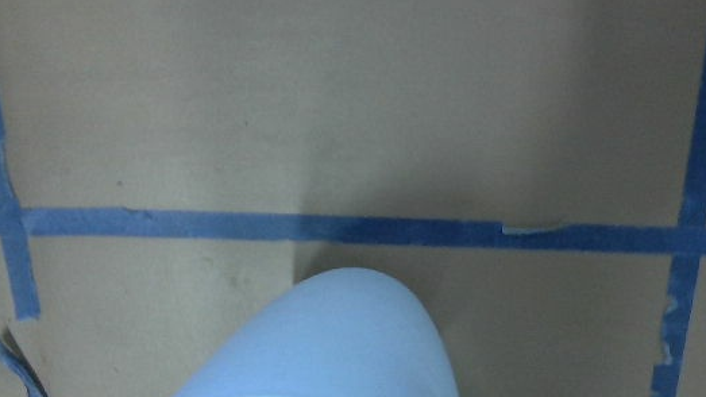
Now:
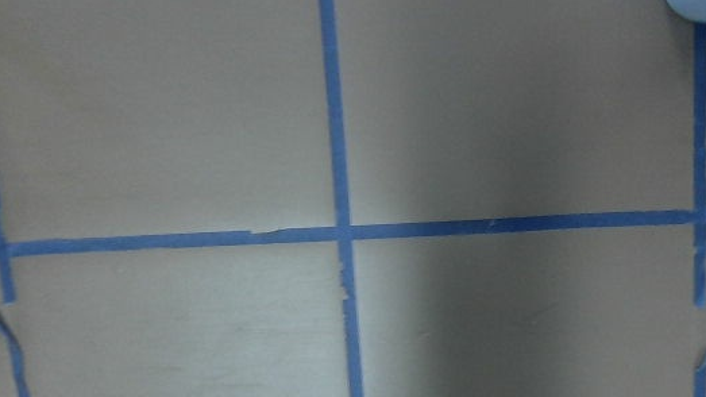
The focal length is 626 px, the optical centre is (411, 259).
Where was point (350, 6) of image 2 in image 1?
out of view
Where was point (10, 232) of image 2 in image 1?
out of view
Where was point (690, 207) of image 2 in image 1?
out of view
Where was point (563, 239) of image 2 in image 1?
out of view
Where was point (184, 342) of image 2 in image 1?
out of view
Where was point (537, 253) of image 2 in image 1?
out of view
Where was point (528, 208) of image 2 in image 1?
out of view
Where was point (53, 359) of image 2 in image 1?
out of view
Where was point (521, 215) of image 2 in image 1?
out of view
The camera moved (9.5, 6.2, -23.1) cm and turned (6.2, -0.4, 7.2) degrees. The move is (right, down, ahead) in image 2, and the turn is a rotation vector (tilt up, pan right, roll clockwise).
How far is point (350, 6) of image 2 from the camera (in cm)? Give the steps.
Same point in image 1: out of view, so can't triangulate
Estimated depth: about 42.4 cm
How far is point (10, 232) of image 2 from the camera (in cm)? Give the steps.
Same point in image 1: out of view, so can't triangulate
Estimated depth: about 46.0 cm
